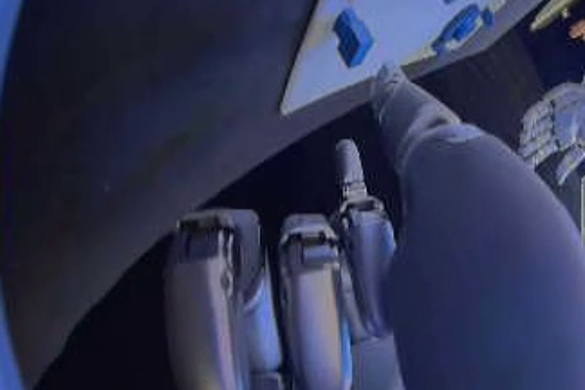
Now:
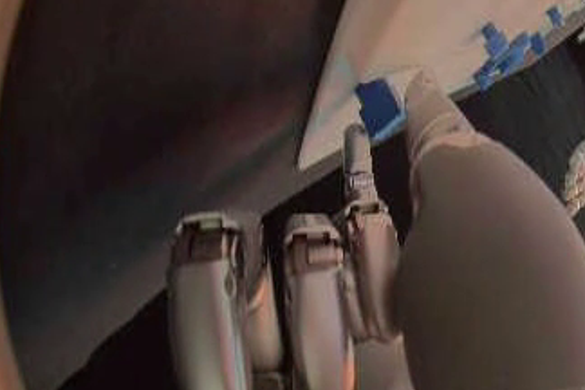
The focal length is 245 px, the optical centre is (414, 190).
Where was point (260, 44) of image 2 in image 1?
out of view
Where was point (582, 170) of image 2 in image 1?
[534, 130]
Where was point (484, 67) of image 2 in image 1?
[441, 37]
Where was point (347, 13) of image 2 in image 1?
out of view
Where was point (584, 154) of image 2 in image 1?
[535, 116]
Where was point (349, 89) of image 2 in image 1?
[334, 29]
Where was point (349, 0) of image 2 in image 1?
out of view
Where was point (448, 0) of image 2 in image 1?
out of view
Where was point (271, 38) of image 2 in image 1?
out of view
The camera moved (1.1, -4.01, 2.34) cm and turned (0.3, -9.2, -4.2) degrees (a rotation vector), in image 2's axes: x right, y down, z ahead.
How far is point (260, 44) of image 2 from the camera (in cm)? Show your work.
Same point in image 1: out of view, so can't triangulate
Depth ≈ 6.0 cm
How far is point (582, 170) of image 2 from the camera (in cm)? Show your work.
Same point in image 1: (534, 130)
Lens distortion: too large to triangulate
Depth ≈ 34.3 cm
